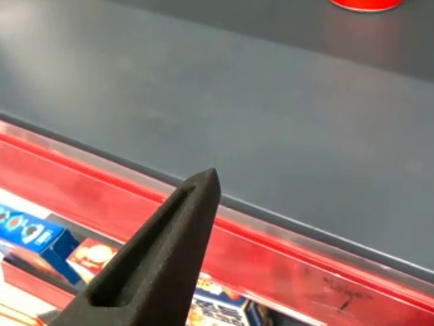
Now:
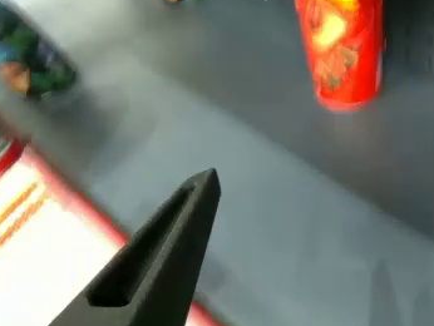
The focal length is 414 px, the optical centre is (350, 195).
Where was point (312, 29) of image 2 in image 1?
out of view
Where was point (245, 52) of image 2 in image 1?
out of view
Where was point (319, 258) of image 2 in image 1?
[392, 122]
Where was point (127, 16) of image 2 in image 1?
out of view
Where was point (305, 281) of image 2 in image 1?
[386, 150]
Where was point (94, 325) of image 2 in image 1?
on the gripper
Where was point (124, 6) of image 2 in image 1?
out of view
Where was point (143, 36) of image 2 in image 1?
out of view
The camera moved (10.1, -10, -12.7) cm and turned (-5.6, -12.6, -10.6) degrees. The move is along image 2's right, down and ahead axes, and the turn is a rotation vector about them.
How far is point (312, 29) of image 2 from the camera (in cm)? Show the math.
Match in image 1: out of view, so can't triangulate
Estimated depth ~ 33.9 cm
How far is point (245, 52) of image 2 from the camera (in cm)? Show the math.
Match in image 1: out of view, so can't triangulate
Estimated depth ~ 46.8 cm
